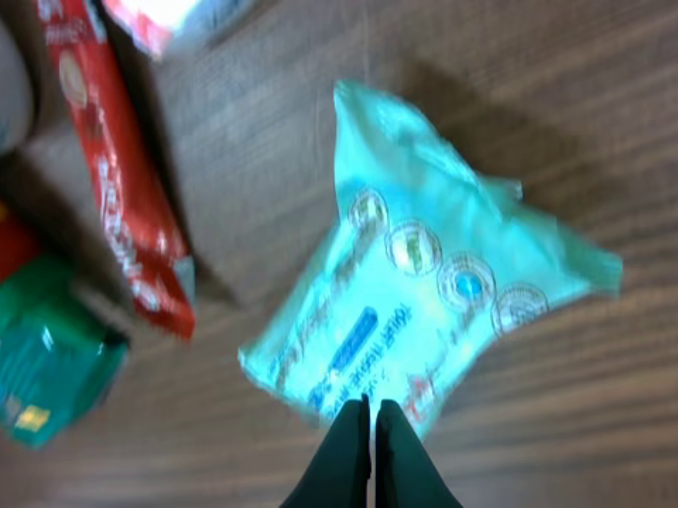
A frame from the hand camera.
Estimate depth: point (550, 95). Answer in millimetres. approx. 116 millimetres
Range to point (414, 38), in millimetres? approx. 123 millimetres
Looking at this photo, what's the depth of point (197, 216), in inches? approx. 7.3 inches
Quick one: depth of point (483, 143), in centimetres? approx. 12.9 centimetres
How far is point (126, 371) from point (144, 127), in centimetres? approx. 14.8 centimetres
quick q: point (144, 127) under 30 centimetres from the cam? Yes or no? yes
